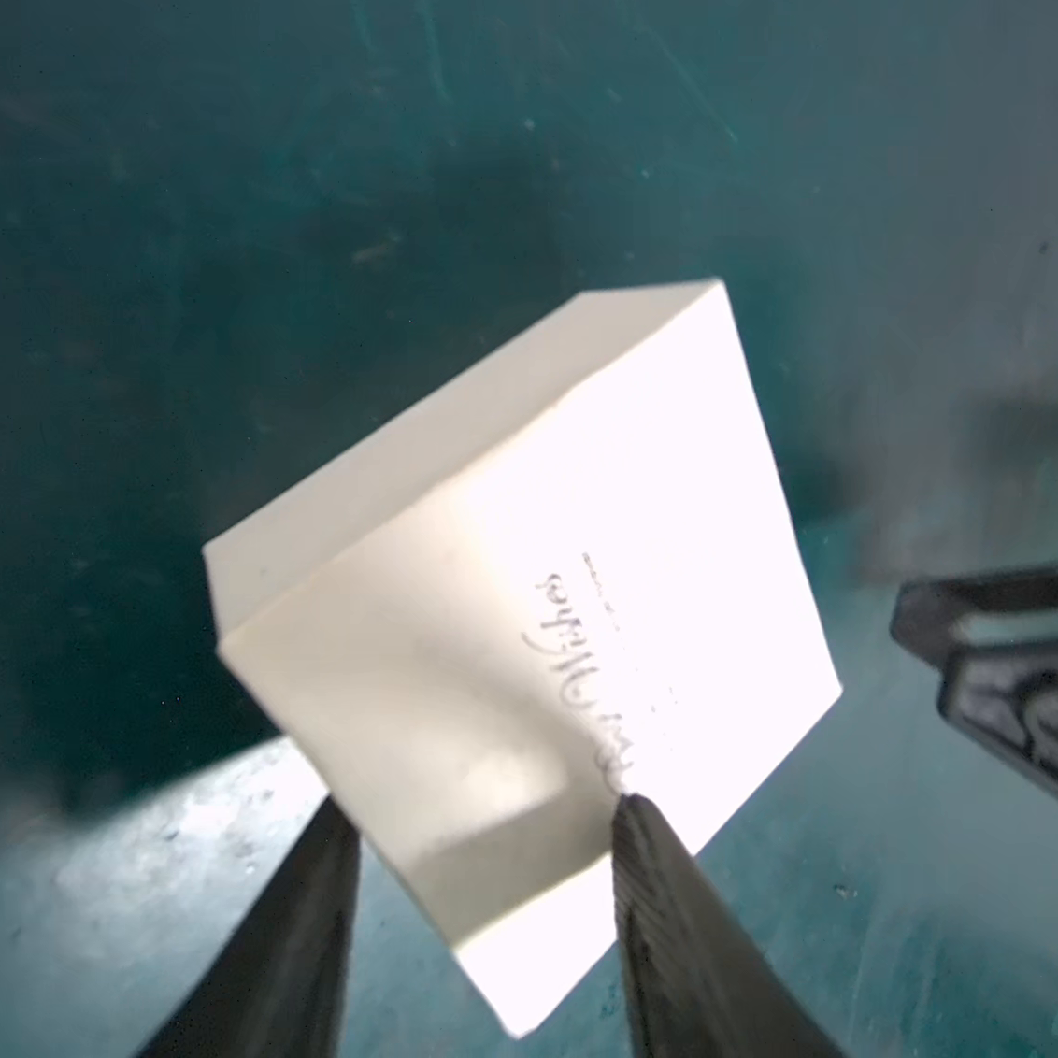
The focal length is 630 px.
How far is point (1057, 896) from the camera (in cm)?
27.5
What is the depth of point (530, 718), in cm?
8.1
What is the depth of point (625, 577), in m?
0.084
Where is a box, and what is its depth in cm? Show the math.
Location: (521, 627)
Endpoints: (342, 807), (776, 475)
Apparent span = sqrt((776 - 342)^2 + (807 - 475)^2) = 546 px
Actual span: about 7.2 cm
Distance = focal length * actual span / apparent span = 630 * 7.2 / 546 = 8.3 cm
